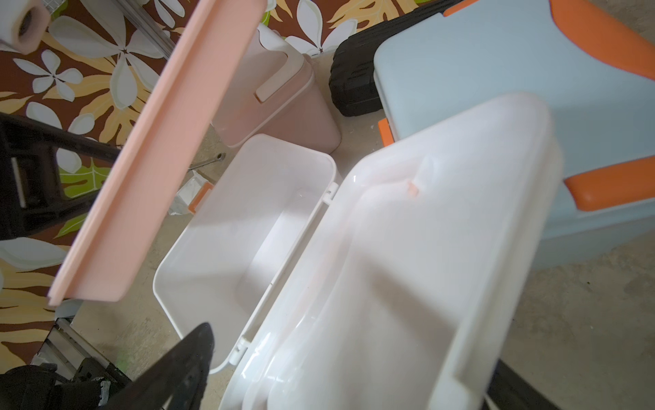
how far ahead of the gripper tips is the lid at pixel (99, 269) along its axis Projected onto the approach axis, the distance from the fingertips to the lid at pixel (99, 269) comes to 37 mm.
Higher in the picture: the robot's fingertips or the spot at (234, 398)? The robot's fingertips are higher in the picture.
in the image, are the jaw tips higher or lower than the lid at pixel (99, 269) In the image, the jaw tips appear lower than the lid at pixel (99, 269).
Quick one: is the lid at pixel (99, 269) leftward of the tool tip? yes
